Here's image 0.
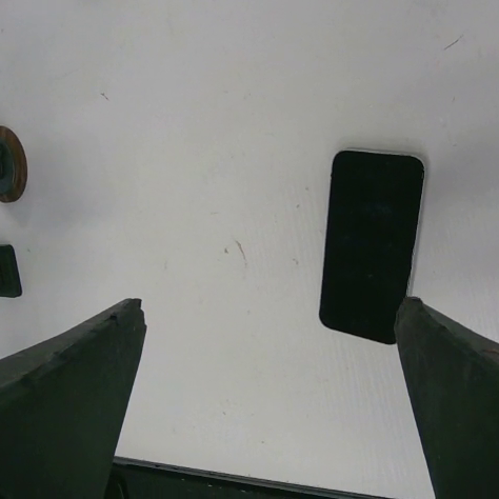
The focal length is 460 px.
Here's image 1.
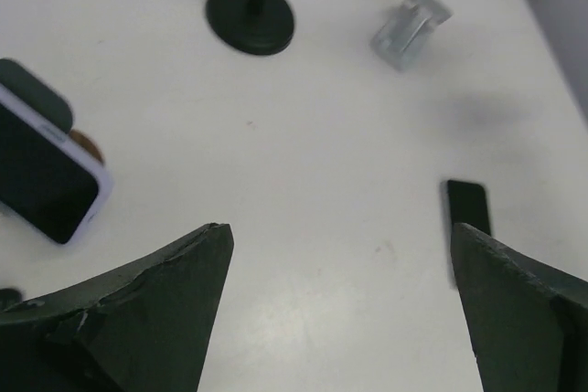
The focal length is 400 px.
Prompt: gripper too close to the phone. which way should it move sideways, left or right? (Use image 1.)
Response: right

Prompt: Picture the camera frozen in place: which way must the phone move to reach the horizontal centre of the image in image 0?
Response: left

